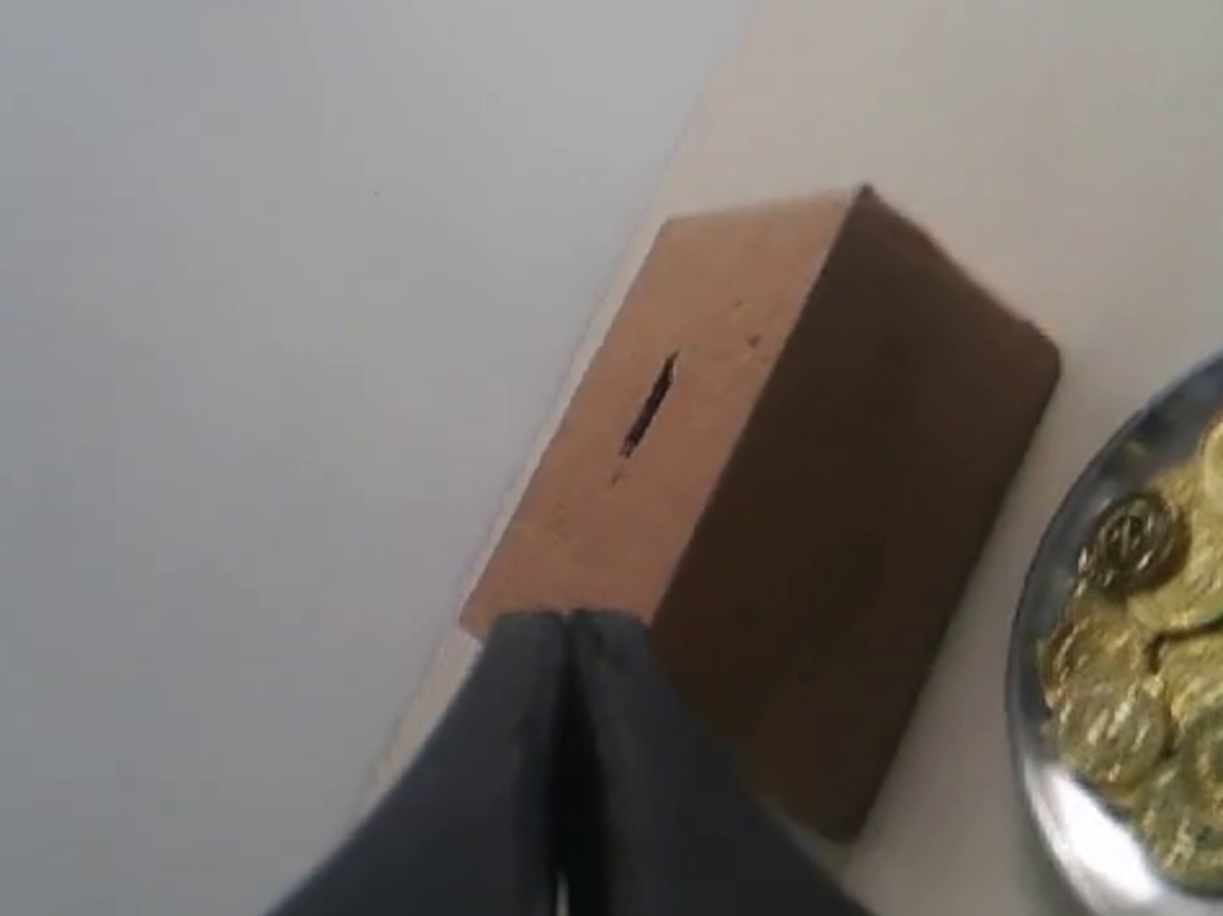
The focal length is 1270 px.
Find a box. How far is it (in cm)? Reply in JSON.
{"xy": [777, 476], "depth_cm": 40.0}
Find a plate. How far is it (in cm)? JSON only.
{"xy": [1066, 814], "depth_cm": 34.4}
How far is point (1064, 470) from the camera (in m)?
0.424
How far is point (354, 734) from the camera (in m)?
0.732
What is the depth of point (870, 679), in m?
0.415
